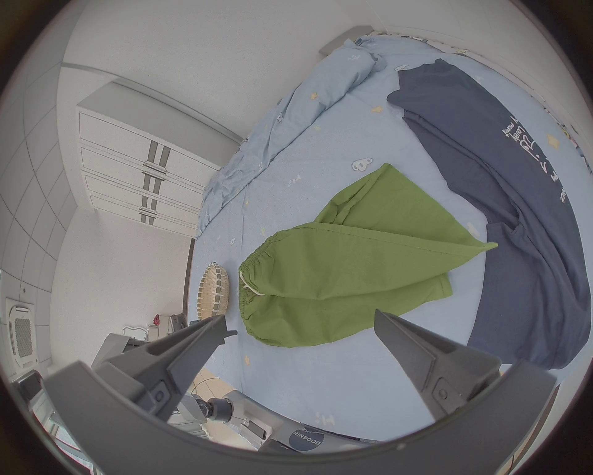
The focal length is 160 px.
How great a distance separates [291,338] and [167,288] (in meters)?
3.63

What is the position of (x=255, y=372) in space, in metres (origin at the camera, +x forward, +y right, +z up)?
(0.390, -0.122, -0.408)

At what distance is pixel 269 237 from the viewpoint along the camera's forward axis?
1.553 ft

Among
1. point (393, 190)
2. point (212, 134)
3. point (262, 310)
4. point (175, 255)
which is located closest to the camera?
point (393, 190)

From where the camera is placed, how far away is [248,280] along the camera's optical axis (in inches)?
15.89

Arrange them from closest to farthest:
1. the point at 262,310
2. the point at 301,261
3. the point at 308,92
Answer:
the point at 301,261, the point at 262,310, the point at 308,92

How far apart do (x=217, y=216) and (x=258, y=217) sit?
0.55 meters

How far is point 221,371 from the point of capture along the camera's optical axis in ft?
1.70

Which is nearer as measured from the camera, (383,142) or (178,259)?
(383,142)

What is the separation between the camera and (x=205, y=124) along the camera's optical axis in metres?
1.28

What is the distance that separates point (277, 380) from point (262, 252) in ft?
1.15

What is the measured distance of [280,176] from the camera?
22.34 inches

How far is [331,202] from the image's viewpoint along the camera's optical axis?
0.34 metres

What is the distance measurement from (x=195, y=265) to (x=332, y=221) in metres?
1.20

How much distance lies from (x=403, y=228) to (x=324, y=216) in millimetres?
161

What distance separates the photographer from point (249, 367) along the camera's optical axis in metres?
0.41

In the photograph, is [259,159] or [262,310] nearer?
[262,310]

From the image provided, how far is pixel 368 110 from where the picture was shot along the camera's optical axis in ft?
1.17

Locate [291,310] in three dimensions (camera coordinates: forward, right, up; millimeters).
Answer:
(355, -11, -170)

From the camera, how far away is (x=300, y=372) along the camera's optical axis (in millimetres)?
297

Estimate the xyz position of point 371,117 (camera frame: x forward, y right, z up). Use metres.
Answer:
(0.345, 0.206, 0.326)

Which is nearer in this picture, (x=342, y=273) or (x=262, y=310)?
(x=342, y=273)

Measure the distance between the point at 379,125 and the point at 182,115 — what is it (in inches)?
68.70
